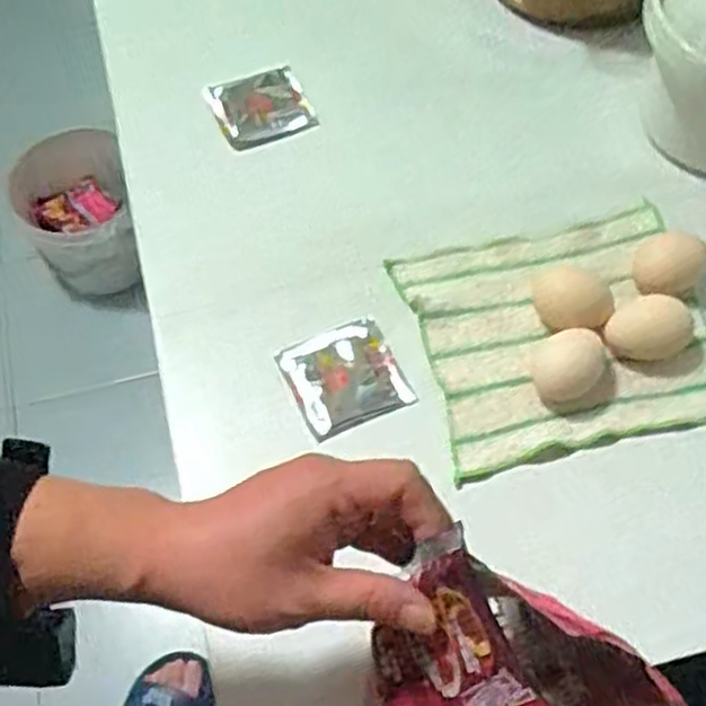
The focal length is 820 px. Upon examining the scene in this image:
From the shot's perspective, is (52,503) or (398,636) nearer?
(52,503)

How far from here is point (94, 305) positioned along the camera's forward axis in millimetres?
1523

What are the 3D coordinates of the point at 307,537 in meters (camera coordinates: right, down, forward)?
(-0.019, 0.077, 0.341)

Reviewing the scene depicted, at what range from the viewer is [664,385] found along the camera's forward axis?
22.83 inches

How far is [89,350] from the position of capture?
5.163ft

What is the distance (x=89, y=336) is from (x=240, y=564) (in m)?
1.304

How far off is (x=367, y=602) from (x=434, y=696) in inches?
2.71

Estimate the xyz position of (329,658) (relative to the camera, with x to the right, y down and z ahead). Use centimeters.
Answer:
(-1.4, 18.2, 48.8)

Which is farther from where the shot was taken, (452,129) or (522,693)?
(452,129)

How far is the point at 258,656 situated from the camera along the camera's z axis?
1.601 ft

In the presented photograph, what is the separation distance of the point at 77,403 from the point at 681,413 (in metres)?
1.258

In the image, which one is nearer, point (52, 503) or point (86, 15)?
point (52, 503)

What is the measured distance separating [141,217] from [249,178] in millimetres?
103

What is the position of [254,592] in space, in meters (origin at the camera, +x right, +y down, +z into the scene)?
(-0.042, 0.102, 0.346)

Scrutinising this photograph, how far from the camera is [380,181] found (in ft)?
2.118

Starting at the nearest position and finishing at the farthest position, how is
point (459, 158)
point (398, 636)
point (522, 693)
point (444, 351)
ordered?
point (522, 693)
point (398, 636)
point (444, 351)
point (459, 158)

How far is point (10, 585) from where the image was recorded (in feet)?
1.125

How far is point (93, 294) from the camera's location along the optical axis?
59.27 inches

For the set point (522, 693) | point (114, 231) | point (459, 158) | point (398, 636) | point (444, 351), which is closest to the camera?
point (522, 693)

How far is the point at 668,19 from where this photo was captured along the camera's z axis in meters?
0.599

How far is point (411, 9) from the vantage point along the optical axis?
2.634 ft

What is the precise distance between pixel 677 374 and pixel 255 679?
0.349 m

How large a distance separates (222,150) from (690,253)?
374 millimetres
